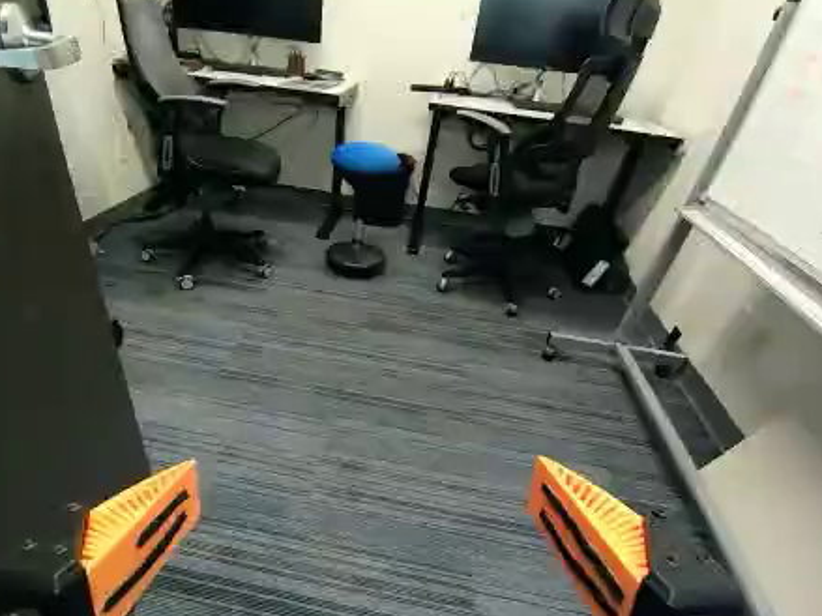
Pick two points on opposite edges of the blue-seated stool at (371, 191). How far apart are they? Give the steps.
Physical size ≈ 62.0 cm
Edges: (366, 278), (374, 143)
Size in the image = √((374 - 366)² + (278 - 143)²) = 135 px
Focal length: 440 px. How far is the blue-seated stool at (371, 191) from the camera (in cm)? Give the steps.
Depth = focal length · physical size / size in the image = 440 · 62.0 / 135 = 202.1 cm
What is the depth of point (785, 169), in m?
1.112
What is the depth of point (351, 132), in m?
2.823
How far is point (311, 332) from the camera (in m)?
1.867
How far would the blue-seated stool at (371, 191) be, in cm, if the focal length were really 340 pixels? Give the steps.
Depth = focal length · physical size / size in the image = 340 · 62.0 / 135 = 156.1 cm
